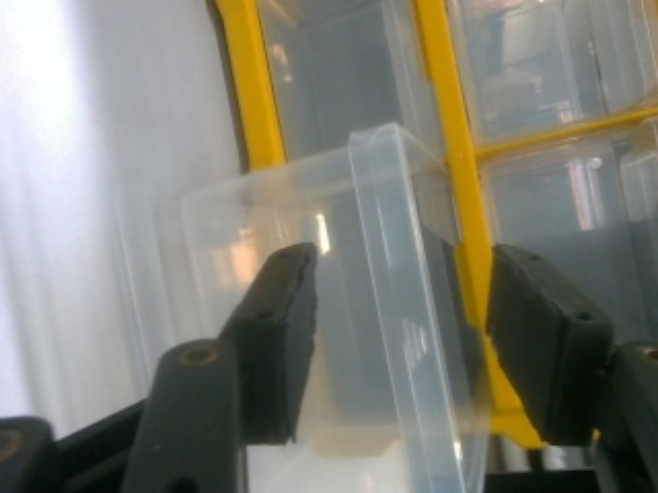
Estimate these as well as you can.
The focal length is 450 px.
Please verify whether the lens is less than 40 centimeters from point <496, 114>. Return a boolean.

True

